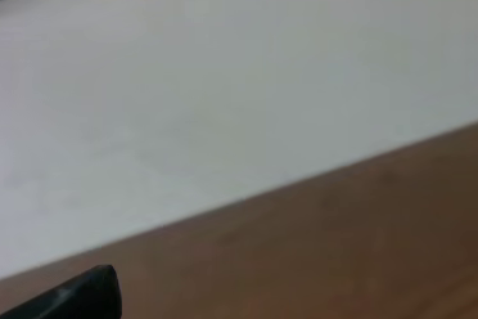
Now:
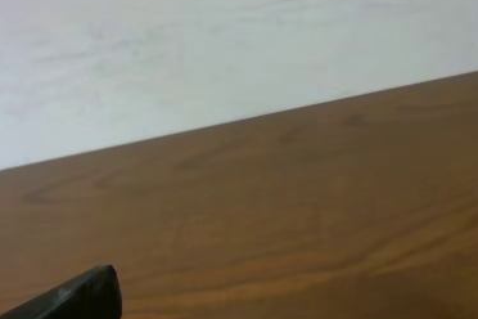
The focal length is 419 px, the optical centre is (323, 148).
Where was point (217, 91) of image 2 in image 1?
[255, 163]
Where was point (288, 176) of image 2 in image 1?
[330, 241]
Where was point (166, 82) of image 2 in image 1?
[208, 160]
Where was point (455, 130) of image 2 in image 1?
out of view
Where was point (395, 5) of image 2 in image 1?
[413, 62]
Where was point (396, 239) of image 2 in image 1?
[442, 298]
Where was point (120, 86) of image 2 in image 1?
[166, 169]
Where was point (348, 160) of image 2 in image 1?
[387, 218]
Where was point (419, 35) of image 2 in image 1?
[441, 86]
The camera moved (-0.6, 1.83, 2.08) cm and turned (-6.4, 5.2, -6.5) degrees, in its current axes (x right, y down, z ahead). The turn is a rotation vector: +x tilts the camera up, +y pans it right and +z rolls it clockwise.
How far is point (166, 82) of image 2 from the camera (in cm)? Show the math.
Same point in image 1: (208, 160)
Lens distortion: small
Without the rotation = (208, 160) rotated by (6.4, -5.2, 6.5) degrees = (167, 97)
Disparity in y = 97 - 82 = 15 px
Pixels from centre = 97 - 148 = -51 px
Depth = (focal length * move down - pixels from centre * move ahead) / disparity = (419 * 1.83 - (-51) * 2.08) / 15 = (766.77 - (-106.08)) / 15 = 872.85 / 15 = 58.2 cm
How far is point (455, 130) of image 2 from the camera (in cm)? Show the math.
Same point in image 1: out of view, so can't triangulate
Estimated depth ~ 49.7 cm
